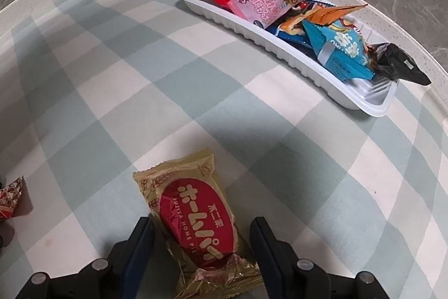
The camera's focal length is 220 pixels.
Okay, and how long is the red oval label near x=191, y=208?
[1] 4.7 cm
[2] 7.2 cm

1

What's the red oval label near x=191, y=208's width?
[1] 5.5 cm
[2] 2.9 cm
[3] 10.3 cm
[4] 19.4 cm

2

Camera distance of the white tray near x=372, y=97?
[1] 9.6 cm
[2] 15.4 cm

2

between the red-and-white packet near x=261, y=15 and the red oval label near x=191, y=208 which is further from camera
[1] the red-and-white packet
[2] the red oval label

1

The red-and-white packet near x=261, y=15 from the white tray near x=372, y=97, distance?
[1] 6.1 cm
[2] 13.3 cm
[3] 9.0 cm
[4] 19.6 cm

2

